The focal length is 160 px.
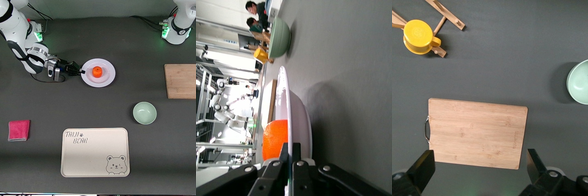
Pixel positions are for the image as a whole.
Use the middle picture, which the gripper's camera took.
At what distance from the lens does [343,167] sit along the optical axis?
0.485 feet

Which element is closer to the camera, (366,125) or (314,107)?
(366,125)

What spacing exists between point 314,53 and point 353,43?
11.4 cm

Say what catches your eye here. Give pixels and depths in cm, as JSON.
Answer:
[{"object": "orange", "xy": [274, 138], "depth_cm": 20.1}]

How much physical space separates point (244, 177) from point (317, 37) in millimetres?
239

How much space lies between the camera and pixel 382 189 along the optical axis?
105 mm

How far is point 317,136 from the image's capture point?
0.699 feet

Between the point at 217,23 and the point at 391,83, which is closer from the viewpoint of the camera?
the point at 391,83

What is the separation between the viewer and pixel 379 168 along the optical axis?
0.110m

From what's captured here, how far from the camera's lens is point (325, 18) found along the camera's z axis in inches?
9.69

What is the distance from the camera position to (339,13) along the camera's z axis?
20.3 centimetres

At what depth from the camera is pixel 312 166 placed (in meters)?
0.122

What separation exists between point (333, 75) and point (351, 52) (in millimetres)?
39

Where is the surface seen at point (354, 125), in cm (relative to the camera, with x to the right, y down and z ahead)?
(5.6, 2.5, 14.4)

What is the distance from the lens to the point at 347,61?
0.557 feet

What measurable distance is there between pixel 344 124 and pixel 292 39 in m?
0.375

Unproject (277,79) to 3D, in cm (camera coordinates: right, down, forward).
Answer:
(-7.2, -8.0, 68.1)

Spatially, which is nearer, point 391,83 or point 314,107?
point 391,83
